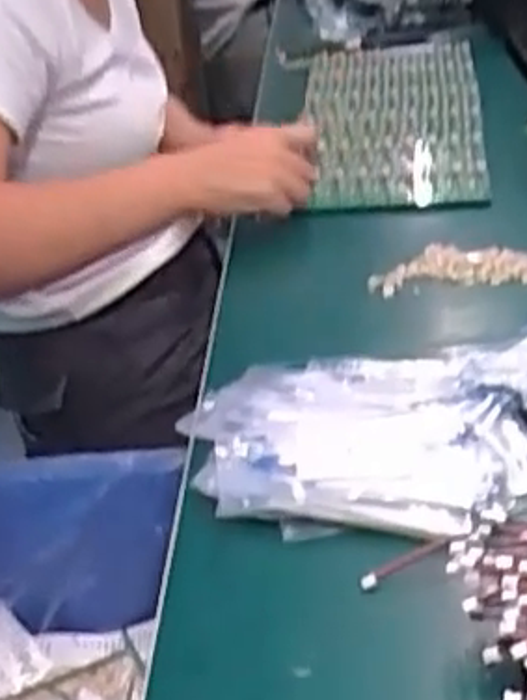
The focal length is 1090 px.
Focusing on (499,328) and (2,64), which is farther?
(2,64)

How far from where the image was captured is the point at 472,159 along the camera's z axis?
101.1cm

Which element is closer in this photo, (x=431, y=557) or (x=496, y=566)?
(x=496, y=566)

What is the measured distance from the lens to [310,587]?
21.47 inches

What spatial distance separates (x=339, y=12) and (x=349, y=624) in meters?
1.059

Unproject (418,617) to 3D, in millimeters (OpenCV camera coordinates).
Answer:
(75, 131, 519)

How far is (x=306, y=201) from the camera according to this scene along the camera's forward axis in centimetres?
94.0

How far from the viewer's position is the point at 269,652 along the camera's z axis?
1.673 ft

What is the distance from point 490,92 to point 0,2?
479 millimetres

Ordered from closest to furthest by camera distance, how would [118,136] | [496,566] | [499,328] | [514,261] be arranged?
[496,566]
[499,328]
[514,261]
[118,136]

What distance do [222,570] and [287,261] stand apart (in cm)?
43.5

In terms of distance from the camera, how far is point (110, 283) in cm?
105.0

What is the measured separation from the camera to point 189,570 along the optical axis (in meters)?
0.565

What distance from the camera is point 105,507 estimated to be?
0.911 m

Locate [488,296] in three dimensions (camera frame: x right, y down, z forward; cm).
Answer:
(16.5, -3.8, 80.1)

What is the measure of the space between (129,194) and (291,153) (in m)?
0.137

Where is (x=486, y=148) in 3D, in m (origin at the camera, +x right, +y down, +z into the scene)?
(0.206, -0.182, 1.025)

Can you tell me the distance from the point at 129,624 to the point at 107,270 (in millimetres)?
320

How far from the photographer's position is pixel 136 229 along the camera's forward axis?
0.912 m

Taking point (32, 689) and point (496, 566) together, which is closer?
point (496, 566)

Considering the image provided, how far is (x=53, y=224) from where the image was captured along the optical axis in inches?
34.82

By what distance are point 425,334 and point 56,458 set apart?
1.126ft

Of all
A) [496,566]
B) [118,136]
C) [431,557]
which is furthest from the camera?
[118,136]
